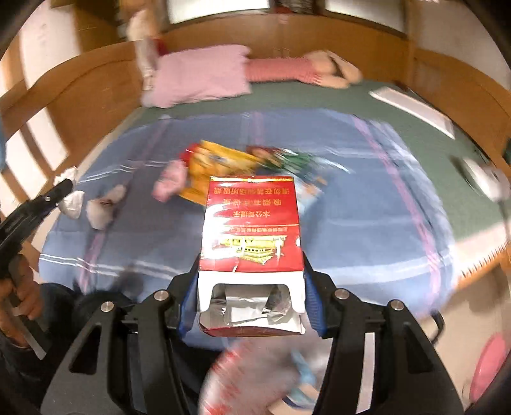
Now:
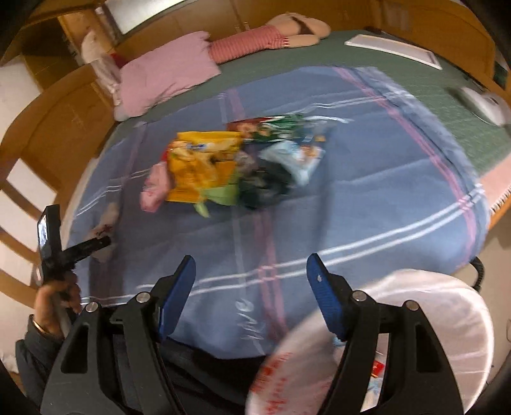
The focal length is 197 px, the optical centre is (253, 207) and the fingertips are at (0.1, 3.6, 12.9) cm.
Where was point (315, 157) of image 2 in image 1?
[313, 196]
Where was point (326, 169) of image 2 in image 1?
[320, 208]
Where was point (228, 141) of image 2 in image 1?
[245, 162]
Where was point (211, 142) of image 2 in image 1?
[231, 158]
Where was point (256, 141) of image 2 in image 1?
[268, 169]
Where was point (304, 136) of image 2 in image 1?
[309, 175]
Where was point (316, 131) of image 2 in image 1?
[321, 174]
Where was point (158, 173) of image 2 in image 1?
[177, 170]
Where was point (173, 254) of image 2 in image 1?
[173, 245]
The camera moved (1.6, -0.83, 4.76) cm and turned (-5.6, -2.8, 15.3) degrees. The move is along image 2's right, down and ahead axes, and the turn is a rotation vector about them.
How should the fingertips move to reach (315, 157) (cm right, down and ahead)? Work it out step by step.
Same point in image 1: (313, 196)
Lens distortion: small
Corrected for the turn = (313, 196) rotated by (5.6, 2.8, -15.3) degrees = (317, 159)
Shift in x = 317 - 315 = 2 px, too small to triangulate
Estimated depth ≈ 27.5 cm
Right of the camera ≈ 9.1 cm
Down from the camera ≈ -7.3 cm
From the fingertips = (right, down, depth) - fingertips = (9.1, -7.3, 27.5) - (0.1, 3.6, 12.9) = (9.0, -10.9, 14.6) cm
Would the fingertips close on that exact spot? no
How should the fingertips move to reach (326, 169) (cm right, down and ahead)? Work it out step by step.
Same point in image 1: (320, 208)
Lens distortion: small
Corrected for the turn = (320, 208) rotated by (5.6, 2.8, -15.3) degrees = (327, 169)
Shift in x = 327 - 326 = 1 px, too small to triangulate
Estimated depth ≈ 27.8 cm
Right of the camera ≈ 10.9 cm
Down from the camera ≈ -5.6 cm
From the fingertips = (right, down, depth) - fingertips = (10.9, -5.6, 27.8) - (0.1, 3.6, 12.9) = (10.8, -9.2, 14.9) cm
Would the fingertips close on that exact spot? no
